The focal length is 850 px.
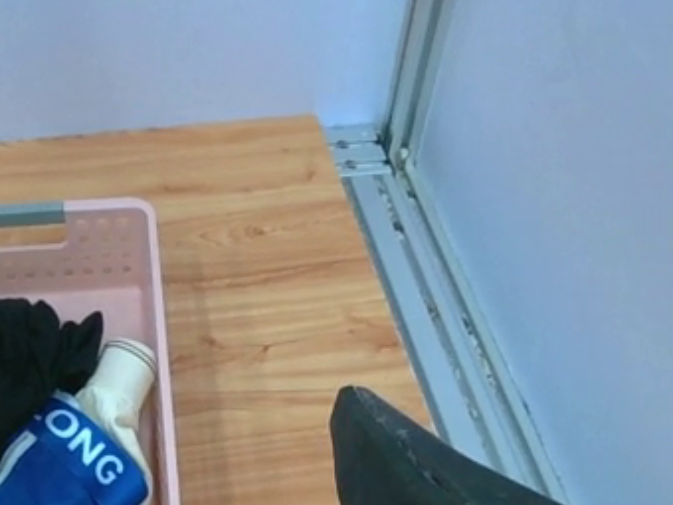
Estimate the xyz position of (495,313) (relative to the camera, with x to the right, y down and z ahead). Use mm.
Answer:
(123, 50, 723)

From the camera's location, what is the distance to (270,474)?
0.55 metres

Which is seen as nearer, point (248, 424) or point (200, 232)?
point (248, 424)

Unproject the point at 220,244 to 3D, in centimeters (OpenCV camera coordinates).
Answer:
(-9.7, -0.7, 69.4)

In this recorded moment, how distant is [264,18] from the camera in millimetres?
744

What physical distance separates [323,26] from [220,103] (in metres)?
0.12

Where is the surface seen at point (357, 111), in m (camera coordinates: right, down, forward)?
(0.015, -0.135, 0.845)

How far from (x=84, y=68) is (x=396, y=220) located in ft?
1.00

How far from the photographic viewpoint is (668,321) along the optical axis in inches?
20.32

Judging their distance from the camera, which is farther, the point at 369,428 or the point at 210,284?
the point at 210,284

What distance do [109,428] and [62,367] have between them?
0.166 feet

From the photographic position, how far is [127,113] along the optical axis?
0.77 m

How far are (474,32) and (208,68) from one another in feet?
0.74

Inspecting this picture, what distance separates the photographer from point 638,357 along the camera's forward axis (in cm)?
54.6

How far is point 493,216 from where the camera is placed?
0.71m

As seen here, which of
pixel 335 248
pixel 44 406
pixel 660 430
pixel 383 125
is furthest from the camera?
pixel 383 125

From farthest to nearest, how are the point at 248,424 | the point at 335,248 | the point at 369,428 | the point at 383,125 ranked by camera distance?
the point at 383,125, the point at 335,248, the point at 248,424, the point at 369,428

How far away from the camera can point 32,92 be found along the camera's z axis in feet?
2.38

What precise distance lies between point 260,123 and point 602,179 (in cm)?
34.7

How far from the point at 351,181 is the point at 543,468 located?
30.1 cm

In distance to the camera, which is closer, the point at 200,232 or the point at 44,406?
the point at 44,406

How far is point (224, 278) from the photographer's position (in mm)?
669

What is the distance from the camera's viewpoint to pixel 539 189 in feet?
2.09
